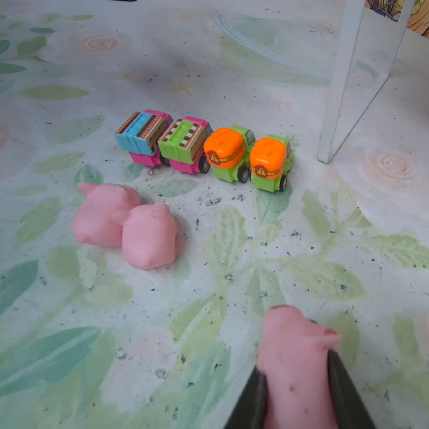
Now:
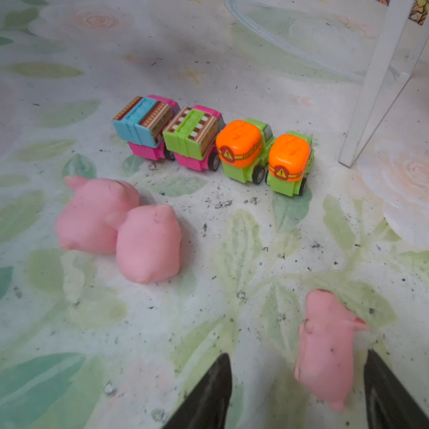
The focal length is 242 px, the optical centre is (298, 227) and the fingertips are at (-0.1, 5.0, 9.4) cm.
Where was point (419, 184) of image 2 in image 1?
[391, 176]
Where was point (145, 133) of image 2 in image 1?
[143, 144]
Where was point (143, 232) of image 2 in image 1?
[143, 226]
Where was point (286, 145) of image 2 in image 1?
[264, 147]
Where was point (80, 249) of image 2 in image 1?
[92, 242]
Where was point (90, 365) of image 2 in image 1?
[104, 336]
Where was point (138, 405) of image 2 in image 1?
[144, 366]
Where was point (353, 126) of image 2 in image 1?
[325, 125]
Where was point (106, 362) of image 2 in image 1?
[117, 333]
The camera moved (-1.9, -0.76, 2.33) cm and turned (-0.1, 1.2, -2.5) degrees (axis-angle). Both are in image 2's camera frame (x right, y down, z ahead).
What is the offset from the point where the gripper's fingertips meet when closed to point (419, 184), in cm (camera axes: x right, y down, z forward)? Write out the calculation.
Same point in image 1: (391, 176)
Lens distortion: small
Without the rotation = (391, 176) rotated by (0.1, -1.2, 2.5) degrees = (387, 180)
Disparity in x = 387 - 419 = -32 px
Pixels from centre = 387 - 298 = 89 px
Depth = (focal length · move right - pixels from centre · move ahead) / disparity = (242 · (-1.9) - 89 · 2.33) / (-32) = (-459.8 - 207.37) / (-32) = -667.17 / (-32) = 20.8 cm
Right of the camera ≈ 10.4 cm
Down from the camera ≈ -3.5 cm
From the fingertips = (right, down, depth) - fingertips = (10.4, -3.5, 20.8) - (-0.1, 5.0, 9.4) = (10.5, -8.5, 11.4) cm
Is that point where the fingertips would close? no
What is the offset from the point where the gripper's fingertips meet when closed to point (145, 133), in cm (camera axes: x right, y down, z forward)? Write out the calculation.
Same point in image 1: (143, 144)
Lens distortion: small
Without the rotation = (143, 144) rotated by (0.1, -1.2, 2.5) degrees = (140, 135)
Disparity in x = 140 - 145 = -5 px, too small to triangulate
Depth by eye ≈ 15.6 cm
Right of the camera ≈ -9.9 cm
Down from the camera ≈ -5.7 cm
From the fingertips = (right, down, depth) - fingertips = (-9.9, -5.7, 15.6) - (-0.1, 5.0, 9.4) = (-9.8, -10.7, 6.2) cm
Is that point where the fingertips would close? no
